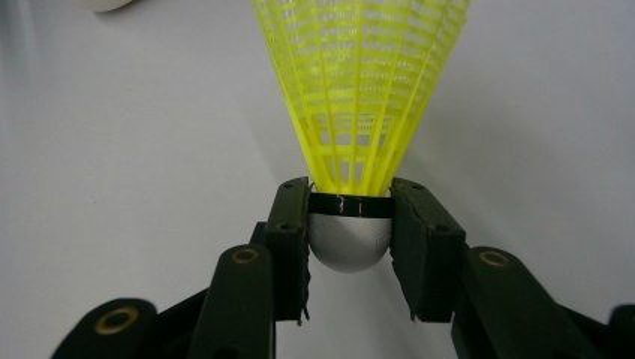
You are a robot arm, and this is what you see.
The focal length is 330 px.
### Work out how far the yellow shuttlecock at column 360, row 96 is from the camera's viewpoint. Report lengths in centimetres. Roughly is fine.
About 7 cm

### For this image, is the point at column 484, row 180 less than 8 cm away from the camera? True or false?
False

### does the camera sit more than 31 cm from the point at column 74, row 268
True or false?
False

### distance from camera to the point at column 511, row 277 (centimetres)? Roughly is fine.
About 6 cm

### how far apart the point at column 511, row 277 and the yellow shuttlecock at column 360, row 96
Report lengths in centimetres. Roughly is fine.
About 5 cm

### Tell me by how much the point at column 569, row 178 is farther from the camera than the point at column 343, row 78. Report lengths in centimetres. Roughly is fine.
About 6 cm

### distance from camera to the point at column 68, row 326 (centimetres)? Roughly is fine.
About 16 cm

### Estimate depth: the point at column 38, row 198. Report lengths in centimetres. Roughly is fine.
About 19 cm

